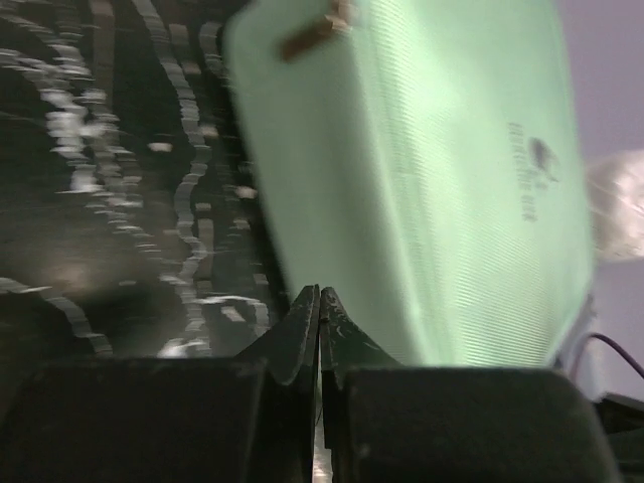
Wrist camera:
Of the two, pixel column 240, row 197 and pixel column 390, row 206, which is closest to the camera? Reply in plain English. Comparing how far pixel column 240, row 197 and pixel column 390, row 206 are from the camera, the nearer is pixel column 390, row 206.
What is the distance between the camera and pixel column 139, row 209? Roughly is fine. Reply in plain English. The range from the camera to pixel column 139, row 209 is 17 centimeters.
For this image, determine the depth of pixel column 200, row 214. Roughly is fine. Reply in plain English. The distance between the lens and pixel column 200, row 214 is 19 centimeters.
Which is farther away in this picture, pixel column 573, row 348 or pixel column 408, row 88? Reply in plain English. Comparing pixel column 573, row 348 with pixel column 408, row 88, the object at greater depth is pixel column 573, row 348.
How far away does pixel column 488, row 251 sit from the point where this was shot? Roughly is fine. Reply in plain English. Seen from the camera, pixel column 488, row 251 lies at a depth of 20 centimeters.
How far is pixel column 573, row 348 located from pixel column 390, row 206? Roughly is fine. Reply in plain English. The distance separating pixel column 573, row 348 and pixel column 390, row 206 is roughly 56 centimeters.
